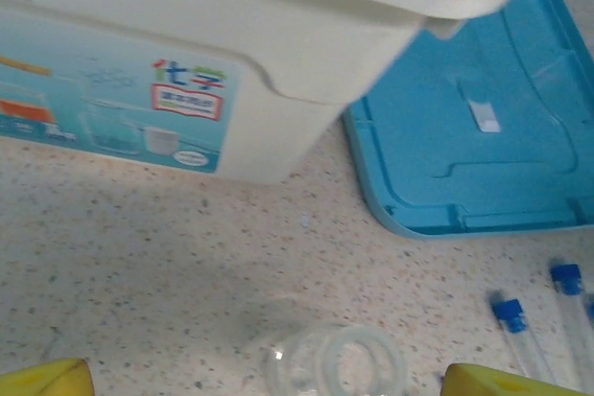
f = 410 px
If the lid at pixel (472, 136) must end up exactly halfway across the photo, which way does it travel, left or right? left
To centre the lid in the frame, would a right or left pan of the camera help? right
